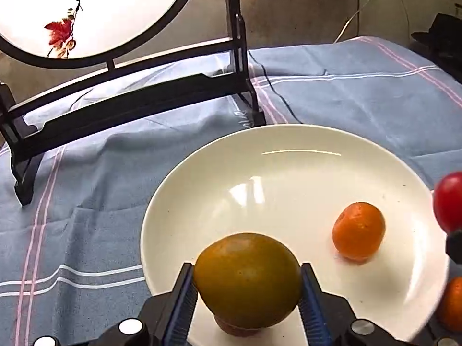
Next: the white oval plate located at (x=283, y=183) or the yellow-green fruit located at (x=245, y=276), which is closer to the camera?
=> yellow-green fruit
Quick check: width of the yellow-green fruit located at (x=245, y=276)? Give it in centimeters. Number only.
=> 3.7
